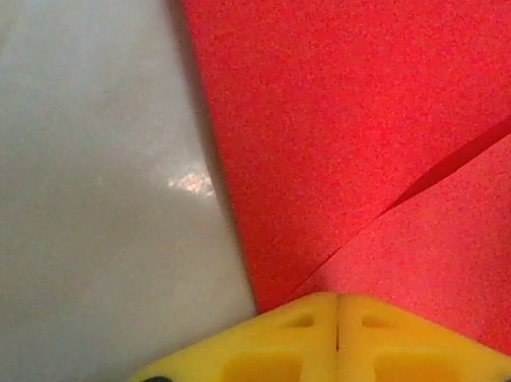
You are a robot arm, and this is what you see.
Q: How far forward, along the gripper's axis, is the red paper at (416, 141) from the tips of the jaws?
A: Around 2 centimetres.
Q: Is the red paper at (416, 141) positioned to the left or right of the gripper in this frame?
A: Right.
